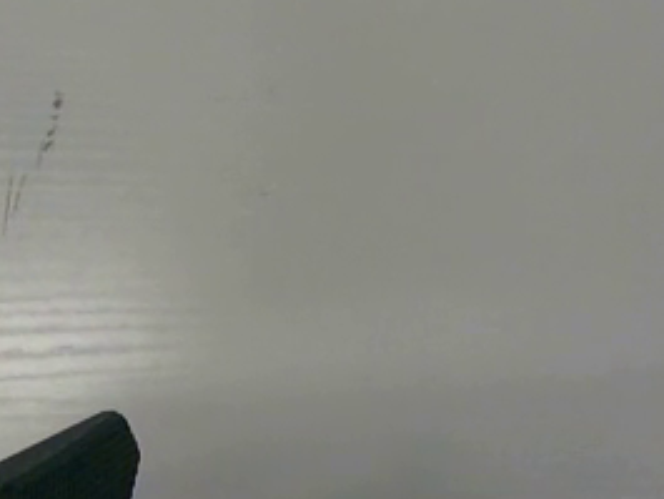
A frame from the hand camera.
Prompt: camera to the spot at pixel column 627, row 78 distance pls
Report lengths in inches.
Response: approximately 14.6in

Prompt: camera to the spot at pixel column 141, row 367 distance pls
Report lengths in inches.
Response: approximately 12.6in

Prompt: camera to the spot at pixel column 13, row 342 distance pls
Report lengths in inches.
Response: approximately 12.3in

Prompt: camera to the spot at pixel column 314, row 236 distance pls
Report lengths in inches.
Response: approximately 13.2in

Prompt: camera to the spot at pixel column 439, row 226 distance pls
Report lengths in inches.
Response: approximately 13.6in

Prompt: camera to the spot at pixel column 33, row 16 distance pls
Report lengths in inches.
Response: approximately 12.9in

